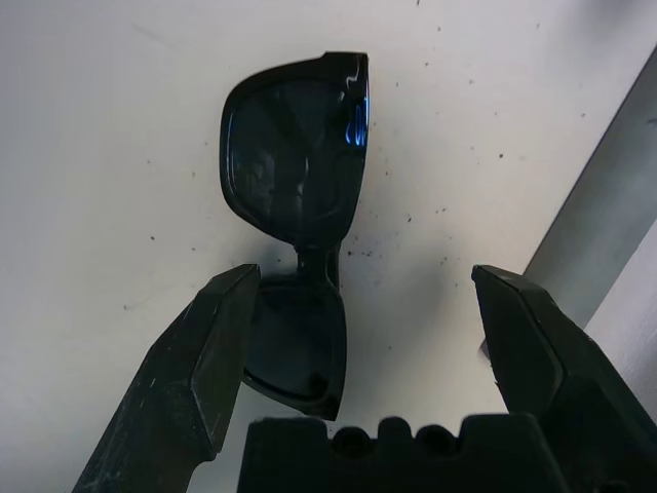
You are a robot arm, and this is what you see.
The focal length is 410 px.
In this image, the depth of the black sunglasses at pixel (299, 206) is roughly 128 mm.
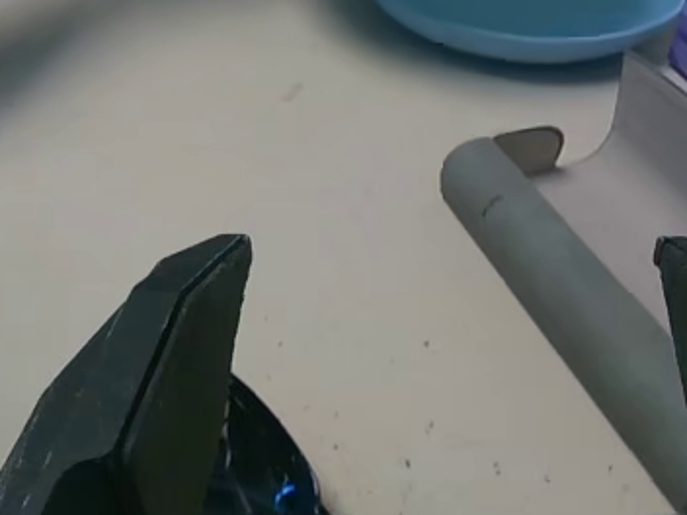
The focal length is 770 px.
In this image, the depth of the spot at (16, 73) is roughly 365 mm.
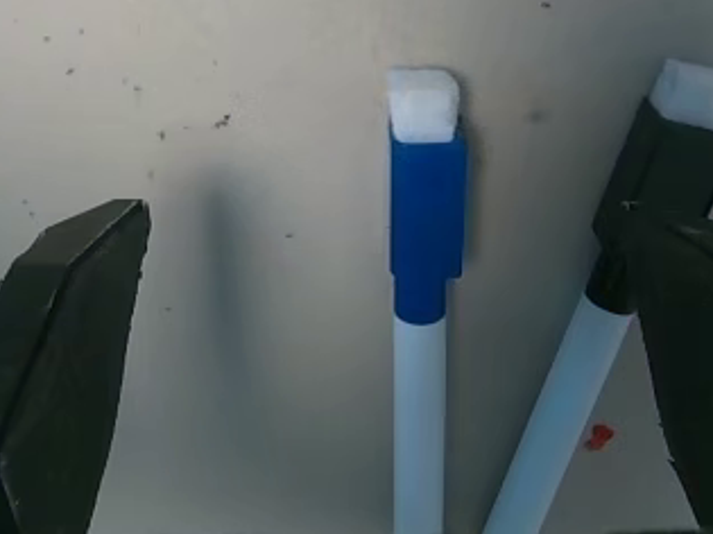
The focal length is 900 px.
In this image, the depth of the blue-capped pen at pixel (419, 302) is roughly 149 mm.
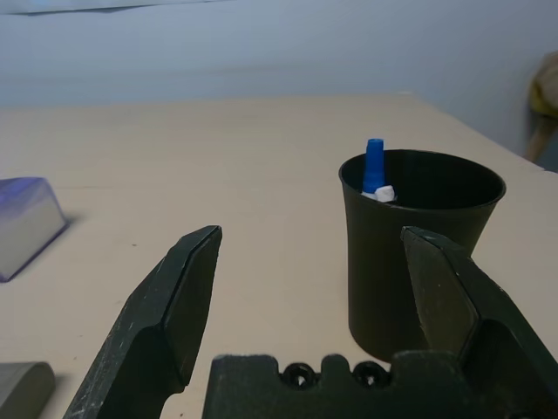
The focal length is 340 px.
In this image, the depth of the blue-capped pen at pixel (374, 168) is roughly 201 mm.
